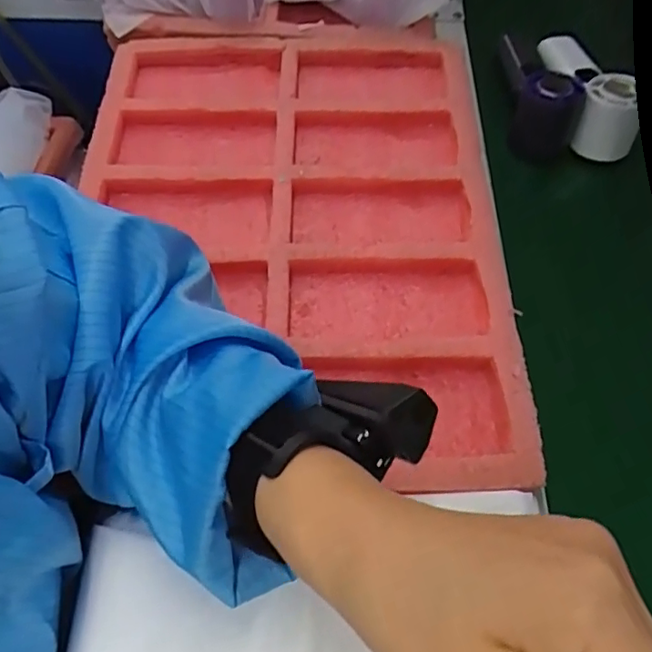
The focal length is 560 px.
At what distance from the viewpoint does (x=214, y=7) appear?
51.7cm

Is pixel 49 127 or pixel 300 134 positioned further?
pixel 49 127

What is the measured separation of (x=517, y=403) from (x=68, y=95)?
749 mm

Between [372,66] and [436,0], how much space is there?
0.077 m

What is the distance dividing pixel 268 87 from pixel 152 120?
0.109 m

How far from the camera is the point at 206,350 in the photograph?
0.288m

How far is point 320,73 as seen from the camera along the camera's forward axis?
51.3cm

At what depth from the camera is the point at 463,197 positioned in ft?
1.473

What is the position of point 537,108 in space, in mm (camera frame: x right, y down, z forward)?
(176, -181, 467)

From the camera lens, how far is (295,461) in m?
0.223

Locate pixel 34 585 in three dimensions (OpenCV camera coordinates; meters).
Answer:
(-0.131, 0.117, 0.253)

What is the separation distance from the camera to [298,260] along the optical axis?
413mm

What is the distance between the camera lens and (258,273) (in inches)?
16.50

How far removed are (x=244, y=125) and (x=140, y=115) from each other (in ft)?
0.307

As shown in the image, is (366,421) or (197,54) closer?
(366,421)

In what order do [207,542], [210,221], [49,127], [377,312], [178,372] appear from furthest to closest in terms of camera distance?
[49,127] > [210,221] > [377,312] > [178,372] > [207,542]

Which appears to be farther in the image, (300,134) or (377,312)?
(300,134)

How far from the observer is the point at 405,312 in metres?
0.412

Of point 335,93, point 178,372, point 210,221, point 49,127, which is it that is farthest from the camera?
point 49,127

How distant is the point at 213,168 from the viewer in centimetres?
46.0

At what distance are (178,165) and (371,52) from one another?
21.5 cm

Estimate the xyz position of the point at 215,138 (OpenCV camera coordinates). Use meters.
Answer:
(-0.095, -0.161, 0.484)

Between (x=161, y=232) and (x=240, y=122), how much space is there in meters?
0.220
